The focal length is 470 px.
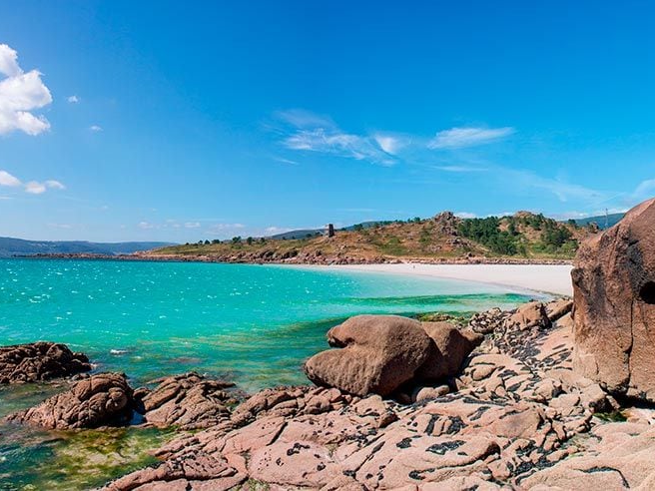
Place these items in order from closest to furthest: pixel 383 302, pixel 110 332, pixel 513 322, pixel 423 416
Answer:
pixel 423 416 → pixel 513 322 → pixel 110 332 → pixel 383 302

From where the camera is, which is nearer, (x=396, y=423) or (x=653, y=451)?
(x=653, y=451)

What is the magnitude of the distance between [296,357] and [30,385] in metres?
12.7

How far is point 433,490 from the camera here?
8.97 meters

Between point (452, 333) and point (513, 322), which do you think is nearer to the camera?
point (452, 333)

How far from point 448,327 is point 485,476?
979 cm

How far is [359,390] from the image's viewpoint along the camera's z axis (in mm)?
16447

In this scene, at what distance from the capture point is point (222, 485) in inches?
429

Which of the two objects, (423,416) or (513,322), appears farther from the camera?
(513,322)

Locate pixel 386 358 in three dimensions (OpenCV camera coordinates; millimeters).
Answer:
(2061, 3943, 16411)

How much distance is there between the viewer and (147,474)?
1123cm

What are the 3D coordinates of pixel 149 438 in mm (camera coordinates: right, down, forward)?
(-5697, 6186, 15038)

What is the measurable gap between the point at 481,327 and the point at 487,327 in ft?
1.28

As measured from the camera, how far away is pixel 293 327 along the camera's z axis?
3766 cm

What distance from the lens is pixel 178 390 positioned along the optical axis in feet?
61.2

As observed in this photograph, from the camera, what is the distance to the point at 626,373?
12.6m

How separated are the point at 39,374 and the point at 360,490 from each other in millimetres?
18786

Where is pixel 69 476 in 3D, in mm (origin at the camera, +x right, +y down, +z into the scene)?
(-6846, 6140, 12456)

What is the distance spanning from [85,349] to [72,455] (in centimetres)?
1763

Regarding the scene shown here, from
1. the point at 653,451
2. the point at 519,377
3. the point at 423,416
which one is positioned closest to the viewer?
the point at 653,451

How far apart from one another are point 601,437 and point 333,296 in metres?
54.4

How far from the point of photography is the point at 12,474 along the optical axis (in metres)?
12.6

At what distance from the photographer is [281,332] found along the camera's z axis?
35.2 meters
